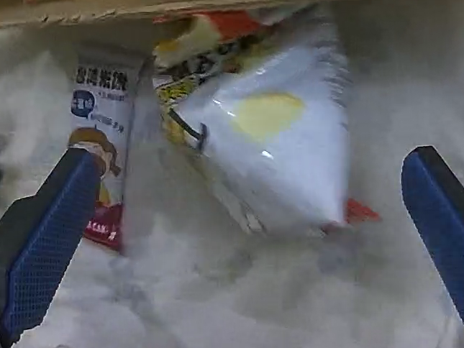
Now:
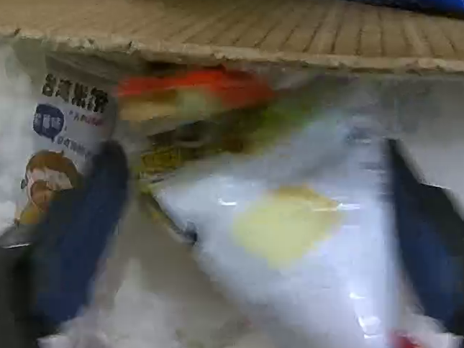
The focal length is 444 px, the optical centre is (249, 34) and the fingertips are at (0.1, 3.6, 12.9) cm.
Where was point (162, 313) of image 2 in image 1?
[185, 250]
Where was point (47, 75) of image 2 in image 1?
[78, 68]
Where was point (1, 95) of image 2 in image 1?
[43, 92]
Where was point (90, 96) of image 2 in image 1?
[113, 78]
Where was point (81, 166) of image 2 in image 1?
[111, 135]
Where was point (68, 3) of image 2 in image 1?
[86, 0]
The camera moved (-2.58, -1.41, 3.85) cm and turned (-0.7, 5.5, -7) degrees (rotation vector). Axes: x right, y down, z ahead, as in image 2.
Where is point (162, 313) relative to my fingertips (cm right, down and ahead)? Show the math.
Match in image 1: (185, 250)
Lens distortion: too large to triangulate
Estimated depth ≈ 14.3 cm
Right of the camera ≈ -3.3 cm
Down from the camera ≈ 10.7 cm
Offset = (right, down, depth) - fingertips = (-3.3, 10.7, 14.3) - (0.1, 3.6, 12.9) = (-3.4, 7.1, 1.4) cm
Between the fingers? no
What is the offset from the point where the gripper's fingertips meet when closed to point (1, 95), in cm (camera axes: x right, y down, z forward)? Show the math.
Match in image 1: (43, 92)
Lens distortion: too large to triangulate
Estimated depth ≈ 18.2 cm
Right of the camera ≈ -11.6 cm
Down from the camera ≈ 2.9 cm
Offset = (right, down, depth) - fingertips = (-11.6, 2.9, 18.2) - (0.1, 3.6, 12.9) = (-11.7, -0.7, 5.3) cm
Between the fingers? no
